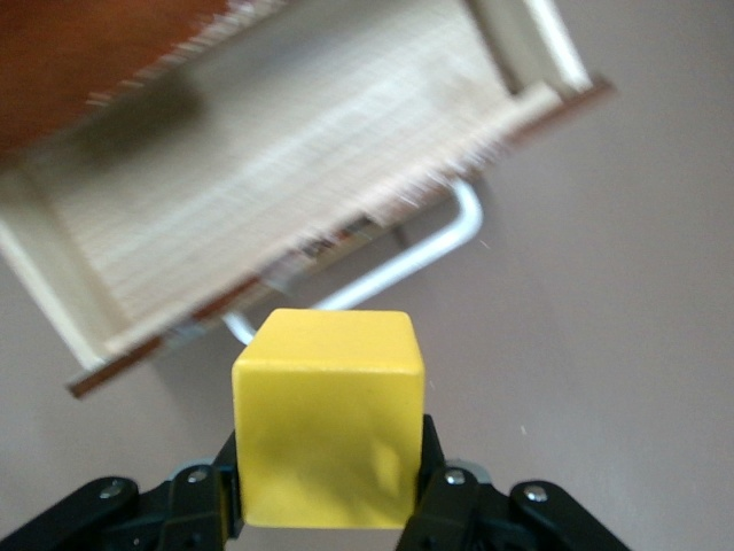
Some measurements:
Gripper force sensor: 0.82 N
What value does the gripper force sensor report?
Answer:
The gripper force sensor reports 0.82 N.
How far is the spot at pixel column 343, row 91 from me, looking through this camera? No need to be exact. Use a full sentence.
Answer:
The distance between the lens and the spot at pixel column 343, row 91 is 29 centimeters.
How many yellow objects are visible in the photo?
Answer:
One yellow object.
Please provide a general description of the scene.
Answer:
A black gripper holds a yellow block in the foreground. Behind it, an open wooden drawer with a pale interior and a light-coloured handle extends from a reddish-brown surface. The background is a plain greyish surface.
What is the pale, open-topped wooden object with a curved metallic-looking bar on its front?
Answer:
It is an open drawer.
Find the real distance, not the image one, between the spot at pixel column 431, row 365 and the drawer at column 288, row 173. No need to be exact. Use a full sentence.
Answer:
The real-world distance between the spot at pixel column 431, row 365 and the drawer at column 288, row 173 is approximately 24 centimeters.
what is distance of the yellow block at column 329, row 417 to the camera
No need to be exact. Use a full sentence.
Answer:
The depth at the yellow block at column 329, row 417 is 12 centimeters.
